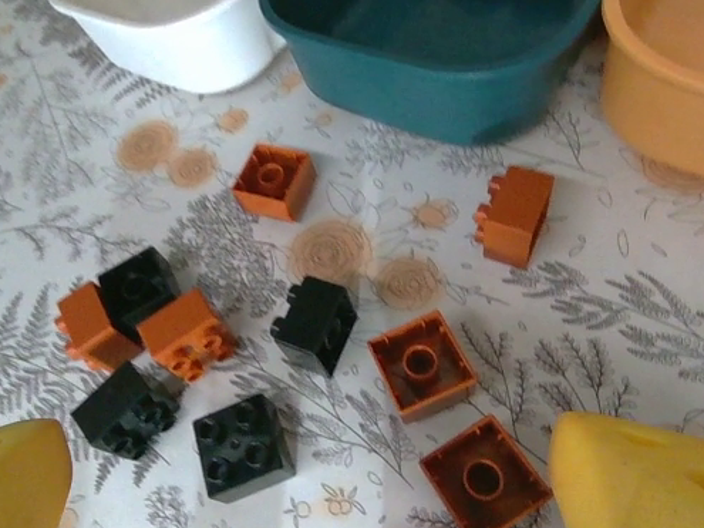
Prompt: In the camera's view, should the gripper head right or left to get from the studs-up black lego at (x=243, y=447) to the brown-orange lego at (x=484, y=478)?
Response: Right.

Prompt: If every pixel's x were replaced by width minus x, which side would the brown-orange lego at (x=484, y=478) land on, right or left?
Response: Left.

